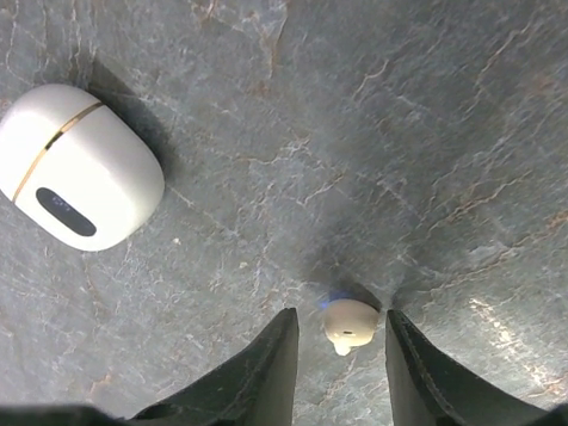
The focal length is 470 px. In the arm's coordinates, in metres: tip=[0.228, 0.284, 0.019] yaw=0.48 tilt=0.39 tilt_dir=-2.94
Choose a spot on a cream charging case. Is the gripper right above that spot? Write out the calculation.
Cream charging case: at (68, 161)
Where the gripper would land: (342, 316)
Offset right in the image ≈ -0.069 m
Offset up in the image ≈ 0.053 m
Image right, in the arm's axes = (cos(yaw), sin(yaw)) = (cos(0.48), sin(0.48)) = (0.887, 0.462)
Image up, in the arm's axes = (-sin(yaw), cos(yaw)) = (-0.462, 0.887)
Move = offset right * image right + offset up * image up = -0.069 * (0.887, 0.462) + 0.053 * (-0.462, 0.887) = (-0.086, 0.015) m
Target = tip + move = (0.228, 0.284) + (-0.086, 0.015) = (0.142, 0.299) m
Distance to move = sqrt((-0.086)^2 + 0.015^2) = 0.087 m
Lined up (within 0.02 m)? 0.087 >= 0.02, so no
